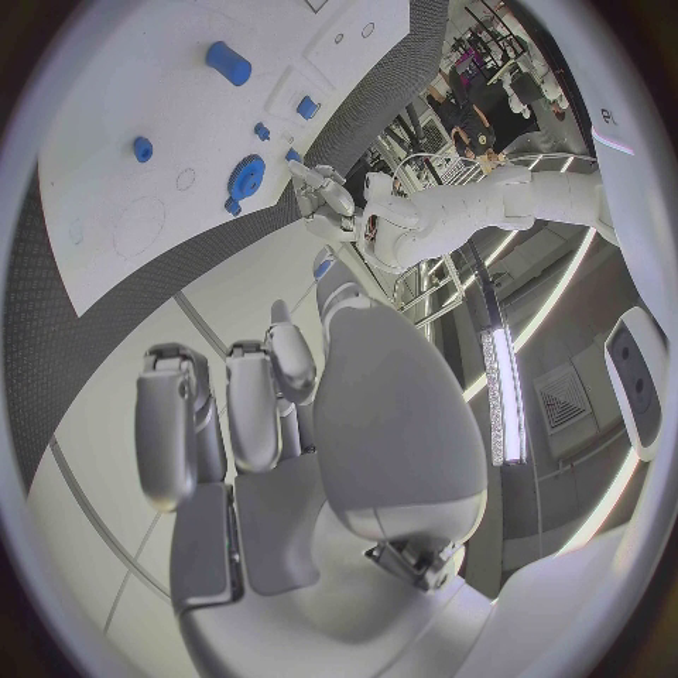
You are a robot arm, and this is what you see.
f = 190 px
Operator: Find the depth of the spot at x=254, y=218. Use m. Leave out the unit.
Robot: 0.379
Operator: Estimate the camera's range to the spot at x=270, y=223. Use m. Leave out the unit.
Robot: 0.486
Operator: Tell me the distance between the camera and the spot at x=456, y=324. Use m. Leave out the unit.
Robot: 2.877
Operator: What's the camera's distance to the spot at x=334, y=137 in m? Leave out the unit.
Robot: 0.344
